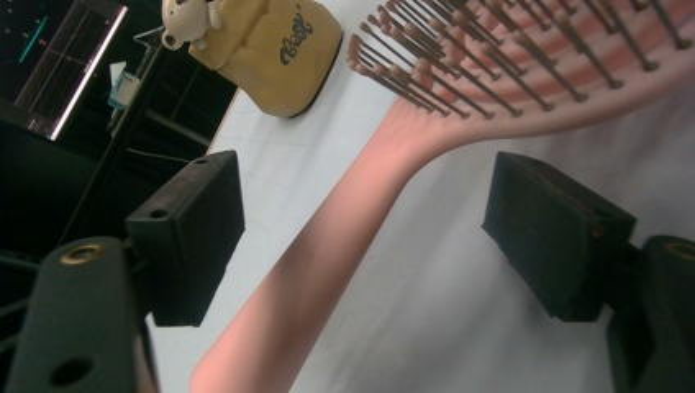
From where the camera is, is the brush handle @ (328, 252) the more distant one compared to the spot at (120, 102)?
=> No
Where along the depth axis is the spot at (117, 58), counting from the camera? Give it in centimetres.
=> Looks like 133.0 centimetres.
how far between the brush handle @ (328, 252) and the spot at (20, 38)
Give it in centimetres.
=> Straight line: 164.0 centimetres.
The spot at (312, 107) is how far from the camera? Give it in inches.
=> About 9.6 inches.
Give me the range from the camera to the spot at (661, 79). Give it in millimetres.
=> About 62 millimetres.
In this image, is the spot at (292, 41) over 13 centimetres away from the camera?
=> Yes
